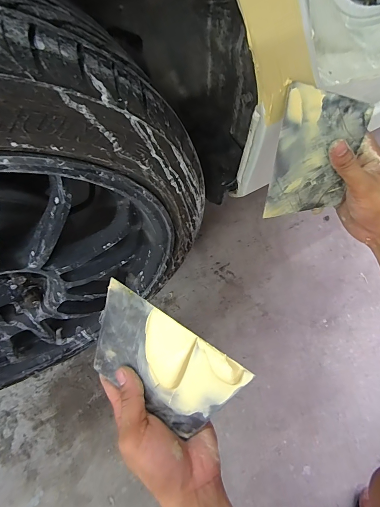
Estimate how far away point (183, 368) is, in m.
0.267
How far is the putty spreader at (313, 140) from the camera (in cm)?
34.1
